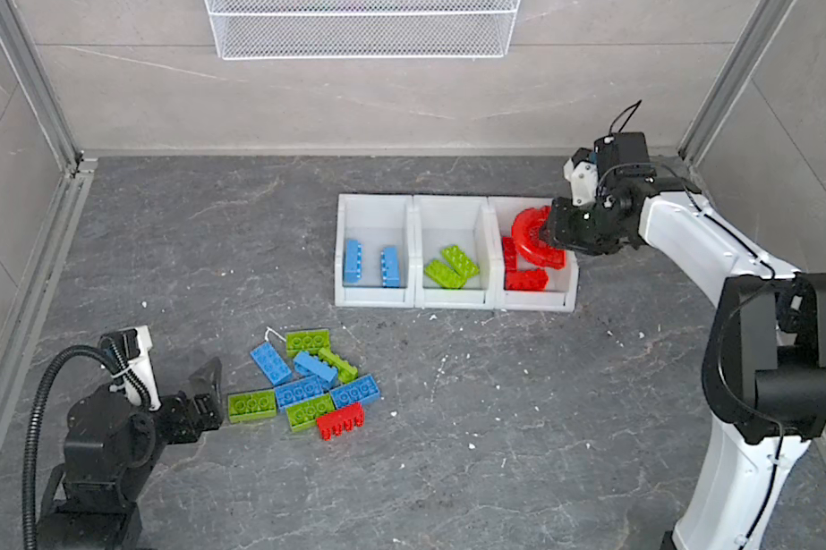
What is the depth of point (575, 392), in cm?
93.6
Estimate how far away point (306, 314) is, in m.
1.02
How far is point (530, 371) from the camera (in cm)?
95.5
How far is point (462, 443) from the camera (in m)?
0.89
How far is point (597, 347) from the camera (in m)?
0.98
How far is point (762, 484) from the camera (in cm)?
57.8
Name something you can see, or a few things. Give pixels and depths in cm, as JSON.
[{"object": "blue lego brick right upright", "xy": [353, 249], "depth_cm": 105.1}, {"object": "blue lego brick right low", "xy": [391, 267], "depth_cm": 103.1}]
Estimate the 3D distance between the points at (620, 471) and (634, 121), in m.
0.66
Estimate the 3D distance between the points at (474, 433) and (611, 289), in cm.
34.3
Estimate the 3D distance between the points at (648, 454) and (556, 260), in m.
0.29
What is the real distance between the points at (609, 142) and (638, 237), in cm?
13.8
